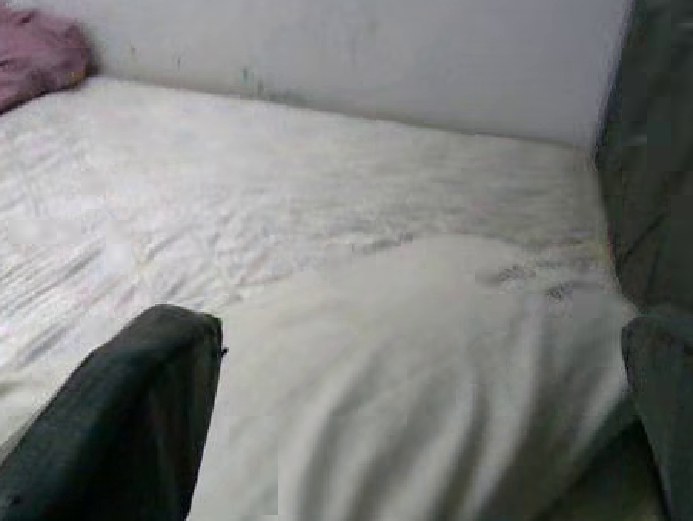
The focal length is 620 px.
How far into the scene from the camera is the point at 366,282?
21.96 inches

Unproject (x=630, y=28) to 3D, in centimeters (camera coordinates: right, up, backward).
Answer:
(52.9, 43.0, -116.1)

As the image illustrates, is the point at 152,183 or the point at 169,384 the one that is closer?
the point at 169,384

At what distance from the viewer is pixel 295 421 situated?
40.8cm

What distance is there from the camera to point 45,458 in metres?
0.061

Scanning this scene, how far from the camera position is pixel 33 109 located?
4.580ft

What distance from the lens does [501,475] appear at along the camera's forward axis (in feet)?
1.377

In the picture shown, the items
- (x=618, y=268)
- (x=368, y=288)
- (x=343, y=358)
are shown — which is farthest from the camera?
(x=618, y=268)

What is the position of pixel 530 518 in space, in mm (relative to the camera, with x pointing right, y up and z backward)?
(139, -195, -461)

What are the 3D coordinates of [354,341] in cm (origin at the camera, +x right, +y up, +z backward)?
(0.6, -6.1, -47.1)

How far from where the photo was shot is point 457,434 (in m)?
0.421

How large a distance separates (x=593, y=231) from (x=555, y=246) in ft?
0.332

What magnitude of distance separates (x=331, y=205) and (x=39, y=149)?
1.885 feet

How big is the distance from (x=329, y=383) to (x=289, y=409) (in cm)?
3.4

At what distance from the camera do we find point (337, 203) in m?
1.069

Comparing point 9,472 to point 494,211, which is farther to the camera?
point 494,211

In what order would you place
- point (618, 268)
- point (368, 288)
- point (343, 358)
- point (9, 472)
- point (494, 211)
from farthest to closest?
point (494, 211), point (618, 268), point (368, 288), point (343, 358), point (9, 472)

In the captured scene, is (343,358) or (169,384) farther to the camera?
(343,358)

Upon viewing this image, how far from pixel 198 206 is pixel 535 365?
27.26 inches

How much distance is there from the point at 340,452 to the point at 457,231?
2.163 feet

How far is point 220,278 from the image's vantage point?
84.8 cm

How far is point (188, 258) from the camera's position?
2.911ft

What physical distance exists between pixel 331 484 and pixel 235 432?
72 millimetres
